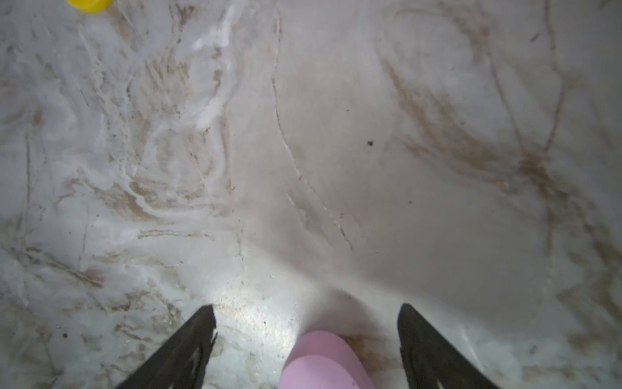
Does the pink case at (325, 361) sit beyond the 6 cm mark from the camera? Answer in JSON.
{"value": true}

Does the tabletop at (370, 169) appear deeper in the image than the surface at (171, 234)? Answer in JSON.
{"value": false}

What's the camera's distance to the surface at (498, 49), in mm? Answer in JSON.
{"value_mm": 104}

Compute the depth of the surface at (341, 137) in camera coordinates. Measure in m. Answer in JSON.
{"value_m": 0.119}

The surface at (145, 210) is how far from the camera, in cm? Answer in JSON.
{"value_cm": 14.6}

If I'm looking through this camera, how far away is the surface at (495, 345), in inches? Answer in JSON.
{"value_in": 4.1}

